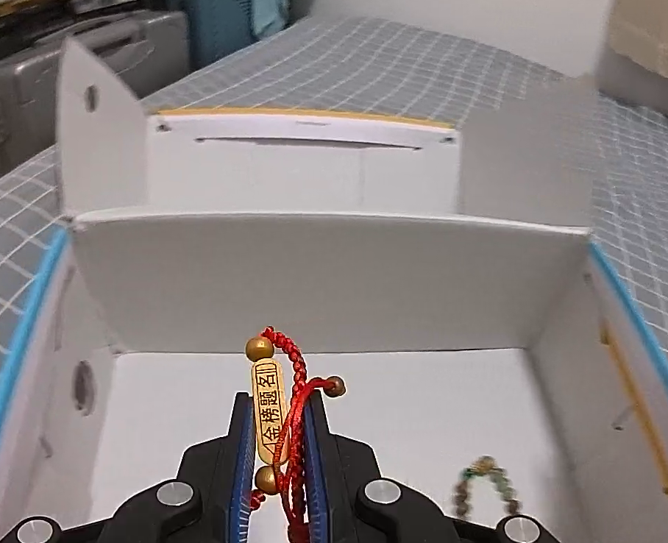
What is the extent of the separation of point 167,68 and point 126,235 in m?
0.75

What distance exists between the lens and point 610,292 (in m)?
0.25

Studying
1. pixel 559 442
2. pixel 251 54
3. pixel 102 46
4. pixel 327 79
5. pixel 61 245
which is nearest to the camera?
pixel 61 245

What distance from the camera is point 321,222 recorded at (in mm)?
245

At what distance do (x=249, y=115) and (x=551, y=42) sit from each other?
0.99 meters

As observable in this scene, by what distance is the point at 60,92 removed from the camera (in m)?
0.21

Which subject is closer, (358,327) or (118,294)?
(118,294)

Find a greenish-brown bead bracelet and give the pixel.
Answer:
(488, 480)

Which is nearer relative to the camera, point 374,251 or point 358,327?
point 374,251

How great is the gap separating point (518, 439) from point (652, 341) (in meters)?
0.12

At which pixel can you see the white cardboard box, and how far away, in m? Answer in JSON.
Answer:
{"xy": [330, 267], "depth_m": 0.267}

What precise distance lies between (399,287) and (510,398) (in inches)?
5.01

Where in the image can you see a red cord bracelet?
(293,469)

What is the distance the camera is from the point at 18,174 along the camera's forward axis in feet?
1.50

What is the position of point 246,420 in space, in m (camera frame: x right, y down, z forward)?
(-0.020, 0.035, 0.101)

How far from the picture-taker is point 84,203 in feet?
0.80

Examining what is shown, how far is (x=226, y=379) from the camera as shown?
0.29 metres

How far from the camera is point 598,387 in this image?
25.6 cm

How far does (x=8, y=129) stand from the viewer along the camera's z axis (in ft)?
1.90

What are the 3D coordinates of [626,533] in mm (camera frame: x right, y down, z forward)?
(187, 153, 200)
